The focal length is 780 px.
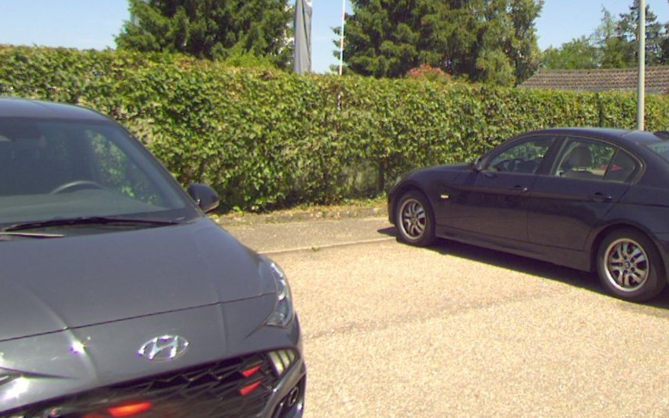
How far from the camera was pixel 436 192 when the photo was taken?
841 centimetres

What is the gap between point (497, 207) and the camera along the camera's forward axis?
7.67 m

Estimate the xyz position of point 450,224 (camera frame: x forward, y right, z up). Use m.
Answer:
(8.30, 1.25, -0.15)

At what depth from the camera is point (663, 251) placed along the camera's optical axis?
637 centimetres

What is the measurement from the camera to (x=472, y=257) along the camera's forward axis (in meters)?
8.02

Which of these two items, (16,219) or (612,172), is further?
(612,172)

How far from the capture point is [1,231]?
303cm

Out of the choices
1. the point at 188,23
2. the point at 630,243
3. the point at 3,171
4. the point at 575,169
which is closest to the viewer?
the point at 3,171

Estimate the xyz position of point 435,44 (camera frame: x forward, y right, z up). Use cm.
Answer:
(2979, 393, 615)

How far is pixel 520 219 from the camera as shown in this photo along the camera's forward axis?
7542 millimetres

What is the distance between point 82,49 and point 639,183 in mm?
6114

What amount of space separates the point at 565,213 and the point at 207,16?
2861 cm

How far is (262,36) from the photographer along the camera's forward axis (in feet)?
104

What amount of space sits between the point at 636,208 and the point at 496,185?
1598 mm

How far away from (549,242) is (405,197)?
2093 millimetres

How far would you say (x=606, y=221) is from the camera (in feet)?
21.8

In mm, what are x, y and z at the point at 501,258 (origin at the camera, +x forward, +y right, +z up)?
(8062, 1749, -494)

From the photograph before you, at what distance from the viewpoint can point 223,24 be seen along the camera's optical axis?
104 feet

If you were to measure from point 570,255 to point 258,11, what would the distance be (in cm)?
2617

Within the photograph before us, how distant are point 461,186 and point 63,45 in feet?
15.5

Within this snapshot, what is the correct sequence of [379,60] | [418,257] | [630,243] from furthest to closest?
[379,60] > [418,257] > [630,243]

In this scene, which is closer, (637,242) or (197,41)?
(637,242)

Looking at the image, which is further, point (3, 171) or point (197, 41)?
point (197, 41)
